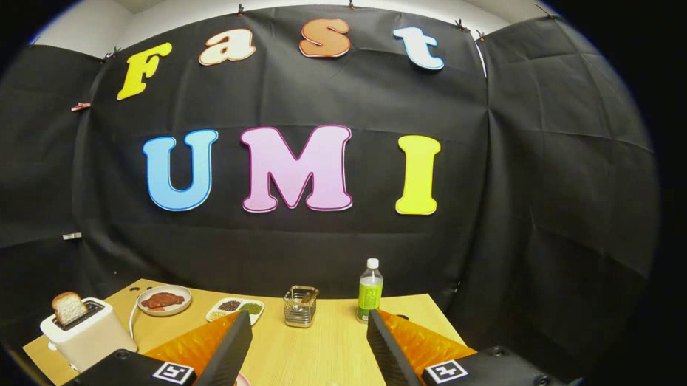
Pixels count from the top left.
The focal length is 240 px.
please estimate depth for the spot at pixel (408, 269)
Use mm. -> 859
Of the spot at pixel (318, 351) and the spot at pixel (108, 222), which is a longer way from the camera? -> spot at pixel (108, 222)
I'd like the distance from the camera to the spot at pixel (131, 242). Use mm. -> 716
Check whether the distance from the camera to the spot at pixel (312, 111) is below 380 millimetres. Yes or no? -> No.
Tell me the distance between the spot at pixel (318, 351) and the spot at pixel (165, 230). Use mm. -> 744
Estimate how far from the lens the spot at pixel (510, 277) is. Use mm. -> 746
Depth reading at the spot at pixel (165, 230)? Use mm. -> 736
